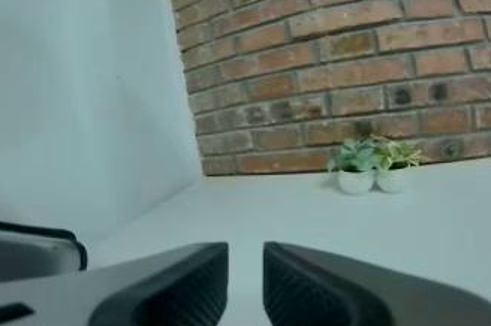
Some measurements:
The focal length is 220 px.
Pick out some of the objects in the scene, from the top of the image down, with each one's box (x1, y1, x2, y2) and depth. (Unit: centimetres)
1. small potted plant: [371, 138, 425, 193]; 31.6 cm
2. small potted plant: [328, 139, 377, 194]; 34.2 cm

